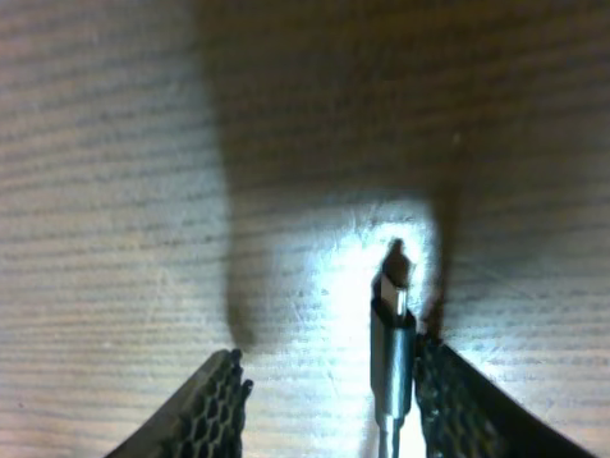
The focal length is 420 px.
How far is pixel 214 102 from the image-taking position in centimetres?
6.4

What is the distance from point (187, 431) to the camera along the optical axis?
63 millimetres

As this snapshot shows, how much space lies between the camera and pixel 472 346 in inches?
3.39

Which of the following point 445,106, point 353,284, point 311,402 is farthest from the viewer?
point 311,402

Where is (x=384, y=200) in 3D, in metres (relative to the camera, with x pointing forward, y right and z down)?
(0.069, 0.013, -0.005)

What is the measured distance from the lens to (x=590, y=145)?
0.06 m

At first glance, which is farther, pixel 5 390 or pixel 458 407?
pixel 5 390

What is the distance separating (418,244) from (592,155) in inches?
1.17

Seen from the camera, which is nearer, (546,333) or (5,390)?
(546,333)

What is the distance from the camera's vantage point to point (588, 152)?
0.06 m

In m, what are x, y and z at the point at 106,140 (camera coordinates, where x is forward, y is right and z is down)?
(0.070, -0.033, -0.015)

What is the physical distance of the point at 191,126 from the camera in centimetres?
6.6

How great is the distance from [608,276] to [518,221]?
21 mm

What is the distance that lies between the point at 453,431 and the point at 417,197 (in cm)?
3.9

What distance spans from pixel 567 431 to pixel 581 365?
0.083 feet

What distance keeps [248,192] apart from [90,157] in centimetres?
2.8

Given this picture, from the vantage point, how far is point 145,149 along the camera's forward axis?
0.07m

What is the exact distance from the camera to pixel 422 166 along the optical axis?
2.55 inches

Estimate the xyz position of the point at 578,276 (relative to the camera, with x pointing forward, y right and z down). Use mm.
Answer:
(72, 49, 9)

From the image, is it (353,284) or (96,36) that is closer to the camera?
(96,36)

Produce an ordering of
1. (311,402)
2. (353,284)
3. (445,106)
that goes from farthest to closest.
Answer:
(311,402) > (353,284) > (445,106)

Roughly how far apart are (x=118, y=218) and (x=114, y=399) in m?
0.07

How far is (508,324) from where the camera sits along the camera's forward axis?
0.266ft
